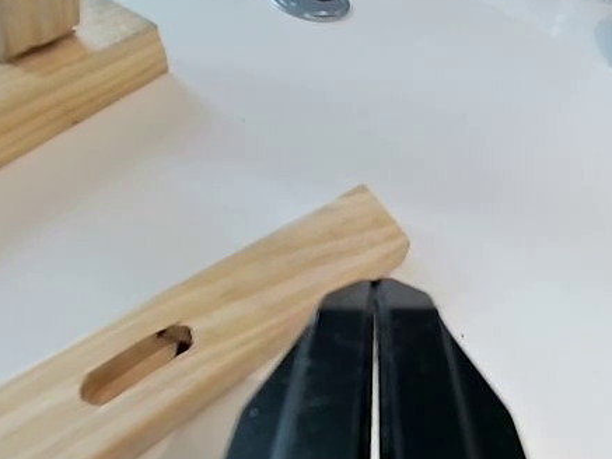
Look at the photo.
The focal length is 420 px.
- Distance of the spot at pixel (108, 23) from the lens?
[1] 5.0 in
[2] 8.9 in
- 2
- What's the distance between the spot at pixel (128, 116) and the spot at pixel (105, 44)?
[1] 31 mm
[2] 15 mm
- 1
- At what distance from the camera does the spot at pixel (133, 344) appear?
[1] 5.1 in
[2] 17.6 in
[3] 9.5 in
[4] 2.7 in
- 1
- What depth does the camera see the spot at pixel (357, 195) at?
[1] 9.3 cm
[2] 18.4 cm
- 2
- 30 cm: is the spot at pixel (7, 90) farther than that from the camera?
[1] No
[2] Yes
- 1
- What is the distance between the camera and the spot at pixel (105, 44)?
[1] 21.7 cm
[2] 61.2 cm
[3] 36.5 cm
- 1
